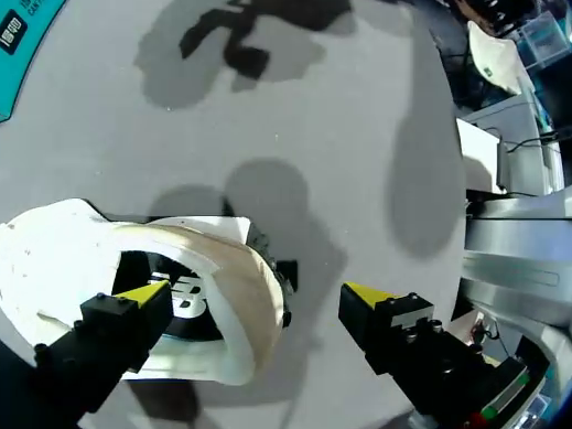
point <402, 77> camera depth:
222 mm
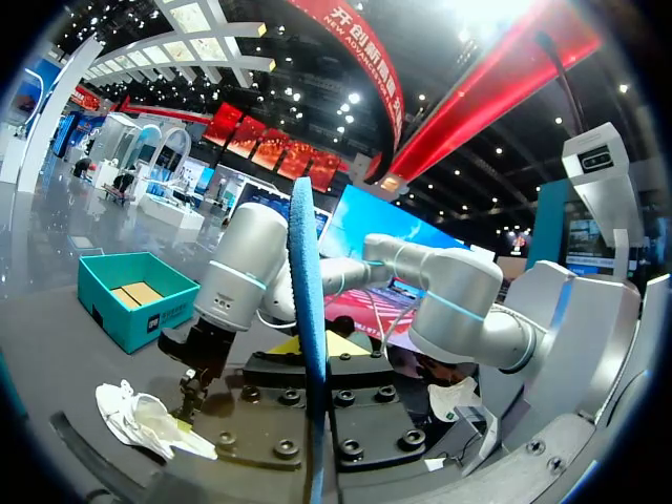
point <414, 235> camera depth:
2283 mm
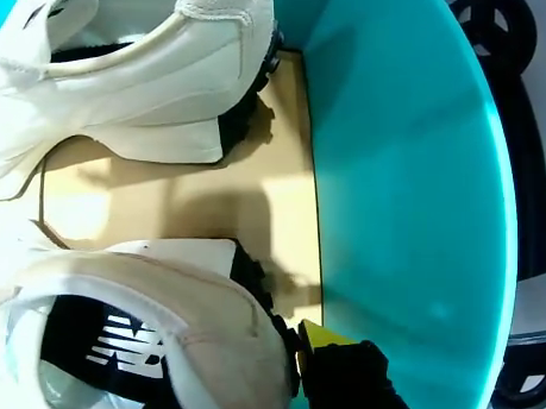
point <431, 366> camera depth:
66 mm
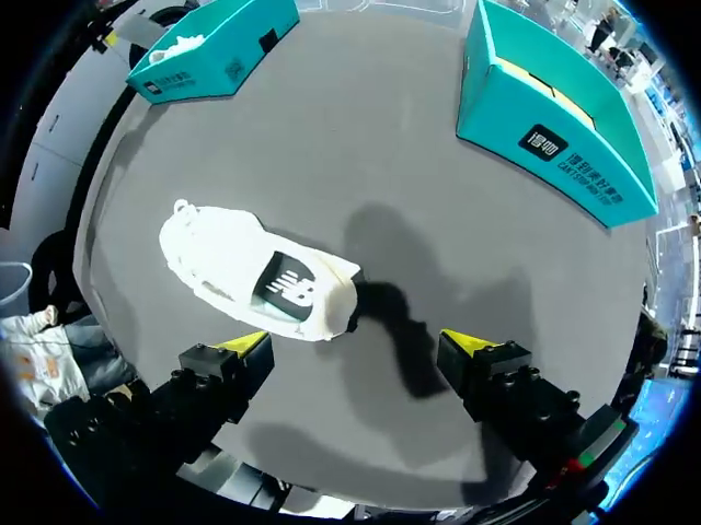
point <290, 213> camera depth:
284 mm
